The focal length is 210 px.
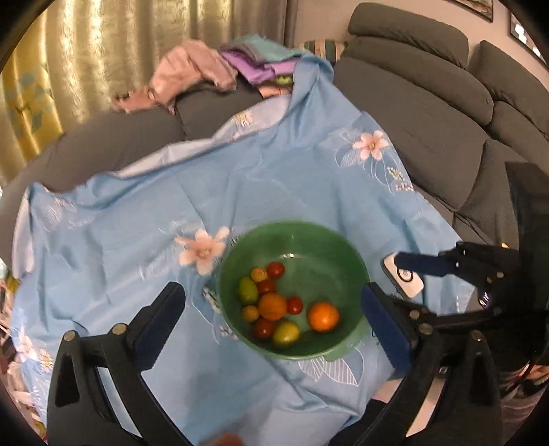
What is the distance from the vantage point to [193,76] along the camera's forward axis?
0.434 m

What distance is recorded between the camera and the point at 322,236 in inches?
13.04

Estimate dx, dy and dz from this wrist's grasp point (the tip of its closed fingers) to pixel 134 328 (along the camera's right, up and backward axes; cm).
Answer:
(-5.7, -0.7, 6.7)

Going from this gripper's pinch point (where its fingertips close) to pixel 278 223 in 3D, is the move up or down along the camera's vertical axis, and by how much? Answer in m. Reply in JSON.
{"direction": "up", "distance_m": 0.036}

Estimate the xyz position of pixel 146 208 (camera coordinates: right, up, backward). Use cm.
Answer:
(-30.5, 3.7, -43.2)

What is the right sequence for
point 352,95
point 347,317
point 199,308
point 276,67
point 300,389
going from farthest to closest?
point 352,95
point 276,67
point 199,308
point 347,317
point 300,389

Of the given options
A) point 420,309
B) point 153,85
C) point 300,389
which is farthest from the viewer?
point 153,85

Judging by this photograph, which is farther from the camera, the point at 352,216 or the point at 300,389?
the point at 352,216

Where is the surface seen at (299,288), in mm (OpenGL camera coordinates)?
(40, -106, -334)

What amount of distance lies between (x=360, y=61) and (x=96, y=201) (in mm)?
1058

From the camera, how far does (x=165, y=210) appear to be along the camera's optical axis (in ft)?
1.410

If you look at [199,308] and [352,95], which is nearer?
[199,308]

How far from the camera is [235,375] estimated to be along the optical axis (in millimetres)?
233

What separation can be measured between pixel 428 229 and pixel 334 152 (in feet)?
1.176

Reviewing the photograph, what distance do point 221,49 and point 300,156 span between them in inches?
19.30

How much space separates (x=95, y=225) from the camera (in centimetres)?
39.0

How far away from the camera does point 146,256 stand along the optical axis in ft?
1.112

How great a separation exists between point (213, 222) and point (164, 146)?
29.4cm

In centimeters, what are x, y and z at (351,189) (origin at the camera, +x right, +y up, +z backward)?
(20.0, 9.2, -52.0)

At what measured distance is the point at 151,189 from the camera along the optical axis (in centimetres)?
47.9

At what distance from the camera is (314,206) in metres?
0.464

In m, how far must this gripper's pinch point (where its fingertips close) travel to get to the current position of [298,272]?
0.228

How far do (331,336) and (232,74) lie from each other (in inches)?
25.51

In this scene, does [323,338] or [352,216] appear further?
[352,216]

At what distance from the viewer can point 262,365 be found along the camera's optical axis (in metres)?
0.229

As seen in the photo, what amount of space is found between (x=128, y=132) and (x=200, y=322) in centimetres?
50.2

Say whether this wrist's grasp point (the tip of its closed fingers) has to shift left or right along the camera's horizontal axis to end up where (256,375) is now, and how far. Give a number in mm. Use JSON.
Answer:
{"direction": "left", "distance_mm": 24}
